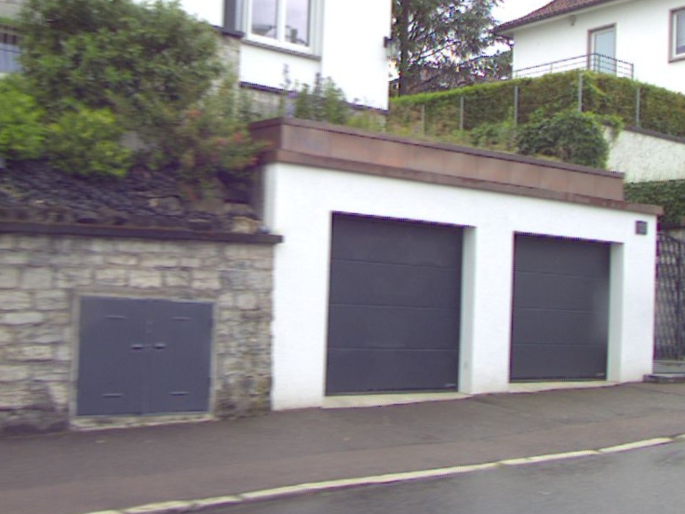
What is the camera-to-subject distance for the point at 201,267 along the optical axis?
936 cm

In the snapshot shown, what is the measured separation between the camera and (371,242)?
11409 mm

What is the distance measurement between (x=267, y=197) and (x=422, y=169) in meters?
2.36

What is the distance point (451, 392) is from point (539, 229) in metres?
3.03

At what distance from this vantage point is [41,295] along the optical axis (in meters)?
8.18

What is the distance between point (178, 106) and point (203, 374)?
2.95 meters

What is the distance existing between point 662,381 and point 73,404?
866cm

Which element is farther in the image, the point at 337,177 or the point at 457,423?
the point at 337,177

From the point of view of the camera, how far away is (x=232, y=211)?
9979mm

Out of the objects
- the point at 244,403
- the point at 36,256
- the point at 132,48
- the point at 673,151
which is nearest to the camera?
the point at 36,256

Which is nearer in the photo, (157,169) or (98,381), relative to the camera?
(98,381)

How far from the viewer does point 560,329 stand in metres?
13.9

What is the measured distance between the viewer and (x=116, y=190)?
916 cm

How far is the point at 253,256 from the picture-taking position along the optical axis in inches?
389

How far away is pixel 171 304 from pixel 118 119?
6.74 ft

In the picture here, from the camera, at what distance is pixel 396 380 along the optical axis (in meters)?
11.6

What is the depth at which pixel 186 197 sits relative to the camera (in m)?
9.82

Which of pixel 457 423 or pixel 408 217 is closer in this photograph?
pixel 457 423

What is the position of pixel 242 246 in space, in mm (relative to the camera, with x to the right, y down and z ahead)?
(-1078, -107, 9747)

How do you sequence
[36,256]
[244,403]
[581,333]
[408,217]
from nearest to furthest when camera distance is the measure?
1. [36,256]
2. [244,403]
3. [408,217]
4. [581,333]

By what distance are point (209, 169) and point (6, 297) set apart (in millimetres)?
3095

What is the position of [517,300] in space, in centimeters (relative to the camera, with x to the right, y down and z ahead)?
(233, 57, 1311)

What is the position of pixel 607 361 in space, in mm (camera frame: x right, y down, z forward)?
(3819, 1480, 14288)
